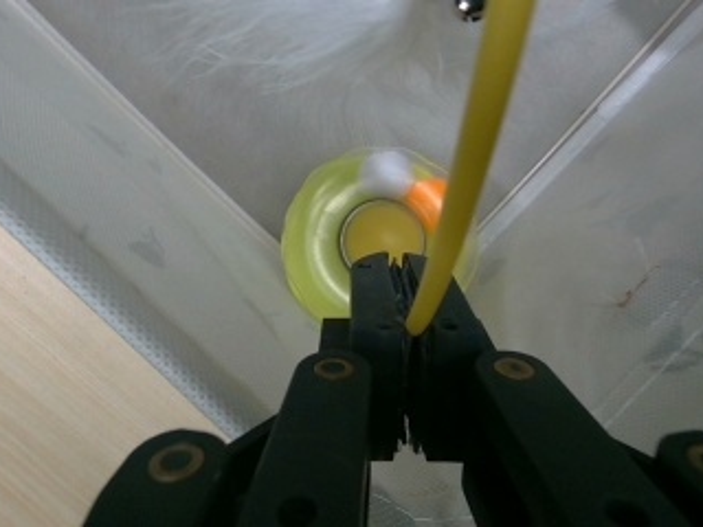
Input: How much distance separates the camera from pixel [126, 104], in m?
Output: Somewhere near 0.265 metres.
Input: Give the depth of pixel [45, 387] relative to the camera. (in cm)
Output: It's about 29.3 centimetres away.
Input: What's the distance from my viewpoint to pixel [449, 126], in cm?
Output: The camera is 26.8 centimetres from pixel [449, 126].
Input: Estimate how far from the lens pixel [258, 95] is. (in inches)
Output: Estimated at 10.5 inches.
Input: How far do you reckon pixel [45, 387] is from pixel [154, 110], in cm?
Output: That's roughly 18.2 centimetres.
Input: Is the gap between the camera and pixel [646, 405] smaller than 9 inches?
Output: Yes.
